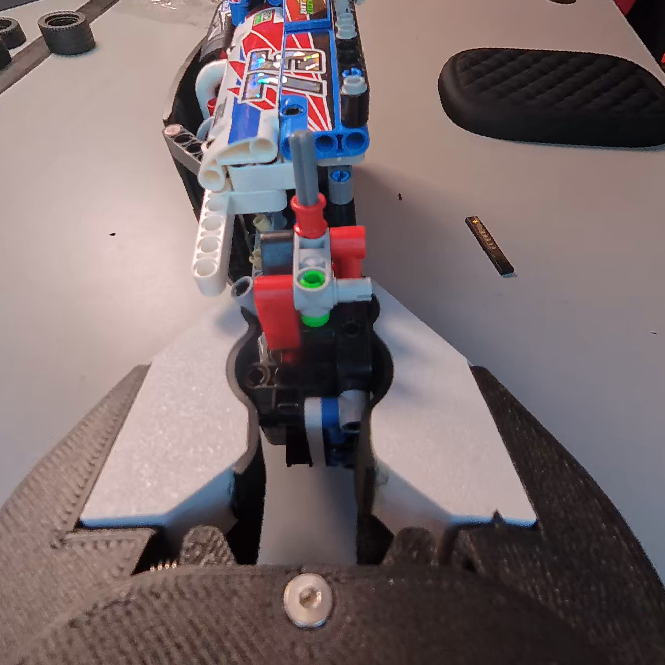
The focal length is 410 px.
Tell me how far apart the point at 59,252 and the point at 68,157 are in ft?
0.325

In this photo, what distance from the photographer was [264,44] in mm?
134

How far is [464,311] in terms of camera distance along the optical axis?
0.734ft

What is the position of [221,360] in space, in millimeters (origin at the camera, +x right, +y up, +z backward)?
(-27, -6, -94)

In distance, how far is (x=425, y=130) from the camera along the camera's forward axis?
324mm

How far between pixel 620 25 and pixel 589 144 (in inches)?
10.76

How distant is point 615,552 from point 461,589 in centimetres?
2.6

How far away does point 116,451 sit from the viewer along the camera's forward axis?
0.072 meters

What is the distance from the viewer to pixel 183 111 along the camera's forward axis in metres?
0.157

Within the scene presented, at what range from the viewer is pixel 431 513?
0.067 m

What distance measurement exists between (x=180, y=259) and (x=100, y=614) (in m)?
0.209

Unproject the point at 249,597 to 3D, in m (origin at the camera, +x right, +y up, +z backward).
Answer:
(-0.011, -0.033, -0.051)

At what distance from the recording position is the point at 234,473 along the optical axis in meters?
0.069

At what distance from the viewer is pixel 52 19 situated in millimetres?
363

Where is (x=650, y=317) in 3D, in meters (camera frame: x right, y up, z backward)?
(0.170, 0.009, -0.230)

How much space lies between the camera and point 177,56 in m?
0.375

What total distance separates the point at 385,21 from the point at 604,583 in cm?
54.1

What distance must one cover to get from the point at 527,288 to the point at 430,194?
93mm
